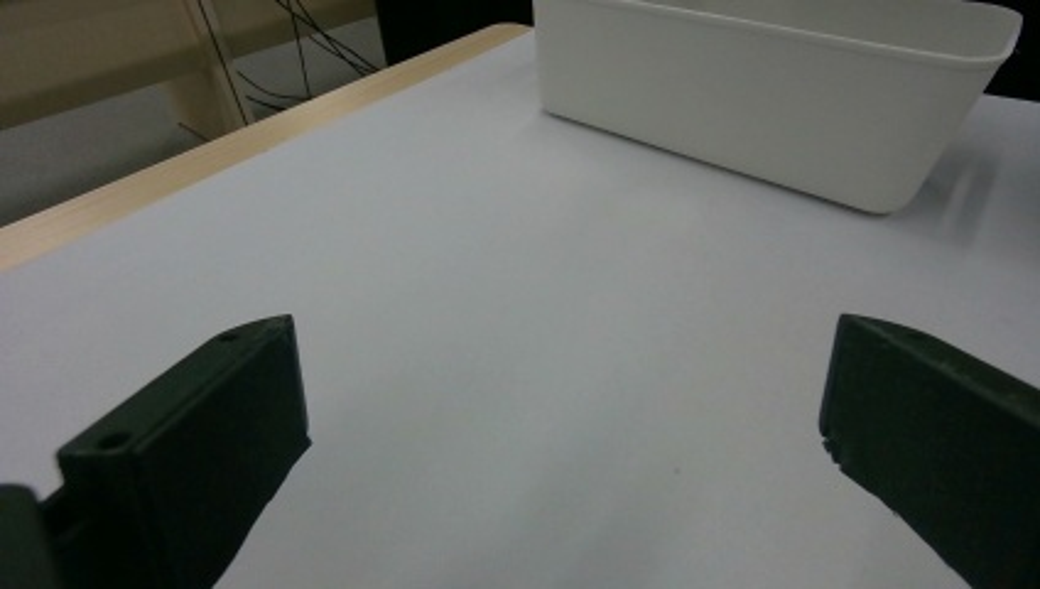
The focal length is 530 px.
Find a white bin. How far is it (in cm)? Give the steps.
Pixel: (813, 92)
Opposite edges: (545, 106), (970, 106)
Apparent size = 970 − 545 = 425 px
Real size ≈ 25.8 cm
Depth = focal length × real size / apparent size = 530 × 25.8 / 425 = 32.2 cm
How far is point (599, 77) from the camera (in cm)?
37.0
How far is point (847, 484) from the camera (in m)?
0.198
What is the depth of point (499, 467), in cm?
20.5
